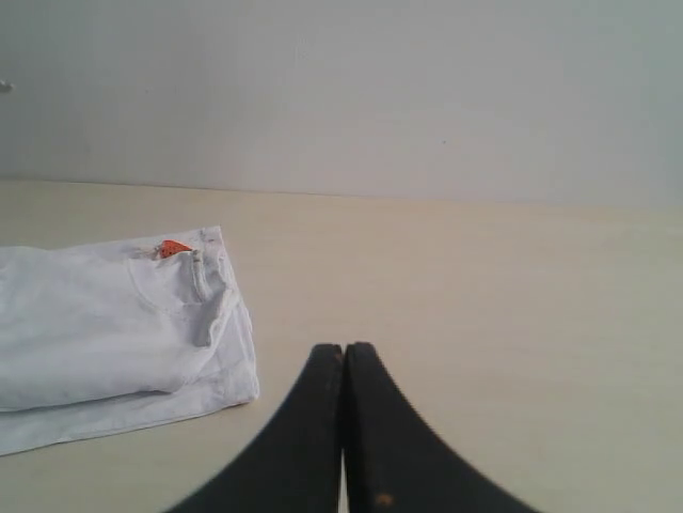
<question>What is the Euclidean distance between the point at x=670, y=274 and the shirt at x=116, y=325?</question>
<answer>0.550 m</answer>
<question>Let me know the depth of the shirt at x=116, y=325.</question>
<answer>0.447 m</answer>
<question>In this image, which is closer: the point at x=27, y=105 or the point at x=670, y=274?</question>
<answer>The point at x=670, y=274</answer>
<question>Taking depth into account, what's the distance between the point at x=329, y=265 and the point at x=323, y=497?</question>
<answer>0.482 m</answer>
